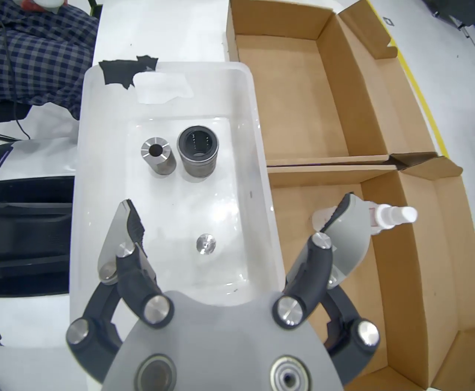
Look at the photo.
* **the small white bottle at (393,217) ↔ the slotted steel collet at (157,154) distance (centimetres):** 28
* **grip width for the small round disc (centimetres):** 3
